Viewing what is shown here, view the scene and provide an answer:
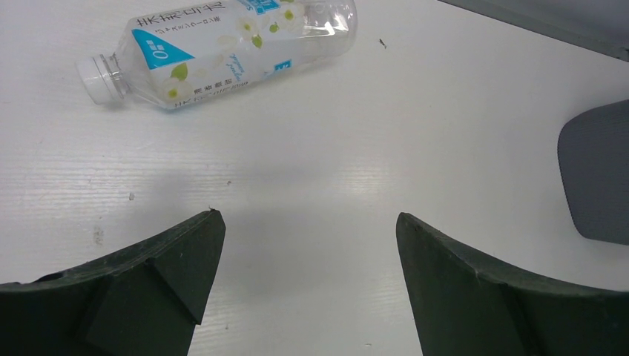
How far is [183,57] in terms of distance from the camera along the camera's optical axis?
0.692 ft

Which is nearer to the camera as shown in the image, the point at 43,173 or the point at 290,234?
the point at 43,173

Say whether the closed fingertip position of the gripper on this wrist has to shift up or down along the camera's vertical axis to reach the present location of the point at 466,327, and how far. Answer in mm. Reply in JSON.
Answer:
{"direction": "down", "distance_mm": 19}

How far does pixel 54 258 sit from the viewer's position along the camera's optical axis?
227mm

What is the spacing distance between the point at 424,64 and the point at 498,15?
0.164 meters

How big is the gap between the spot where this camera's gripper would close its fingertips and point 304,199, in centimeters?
16.0

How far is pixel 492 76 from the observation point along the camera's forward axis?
430 mm

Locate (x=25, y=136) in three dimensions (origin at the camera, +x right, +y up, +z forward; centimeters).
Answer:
(-20.5, 3.1, 22.2)

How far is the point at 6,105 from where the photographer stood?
0.219 m

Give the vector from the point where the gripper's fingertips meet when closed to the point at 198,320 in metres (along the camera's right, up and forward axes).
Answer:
(-0.042, -0.037, -0.027)

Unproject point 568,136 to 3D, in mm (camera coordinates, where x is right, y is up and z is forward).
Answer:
(374, 67, 477)

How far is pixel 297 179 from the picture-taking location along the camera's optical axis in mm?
307

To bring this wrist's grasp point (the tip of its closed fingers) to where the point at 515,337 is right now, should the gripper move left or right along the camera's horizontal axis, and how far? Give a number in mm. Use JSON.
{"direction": "right", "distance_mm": 41}

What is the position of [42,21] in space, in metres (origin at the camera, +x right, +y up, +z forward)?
(-0.198, 0.115, 0.229)

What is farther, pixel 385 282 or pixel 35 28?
pixel 385 282

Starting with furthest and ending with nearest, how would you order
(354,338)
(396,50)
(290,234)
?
(396,50)
(354,338)
(290,234)

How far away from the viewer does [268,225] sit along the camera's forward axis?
0.964 ft

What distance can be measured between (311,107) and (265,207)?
108 millimetres

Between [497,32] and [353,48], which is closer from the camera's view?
[353,48]

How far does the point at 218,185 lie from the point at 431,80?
0.275 metres

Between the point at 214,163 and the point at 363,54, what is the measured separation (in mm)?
194

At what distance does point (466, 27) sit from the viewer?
412mm

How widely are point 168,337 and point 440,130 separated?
0.363m

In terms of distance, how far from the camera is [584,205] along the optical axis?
0.463 metres

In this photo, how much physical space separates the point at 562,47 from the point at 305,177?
1.598ft

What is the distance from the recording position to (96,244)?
0.780 ft

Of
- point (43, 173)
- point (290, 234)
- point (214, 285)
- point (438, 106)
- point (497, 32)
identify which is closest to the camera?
point (43, 173)
